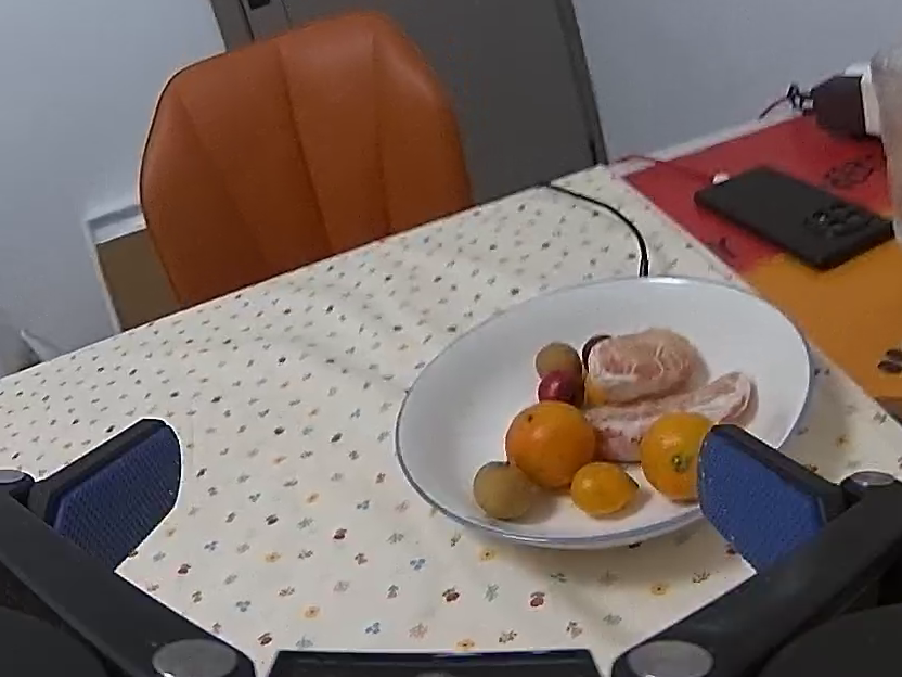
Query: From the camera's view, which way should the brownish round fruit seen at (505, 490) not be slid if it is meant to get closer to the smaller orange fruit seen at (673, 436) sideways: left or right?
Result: Left.
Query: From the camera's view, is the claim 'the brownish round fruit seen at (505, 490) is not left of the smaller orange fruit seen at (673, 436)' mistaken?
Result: Yes.
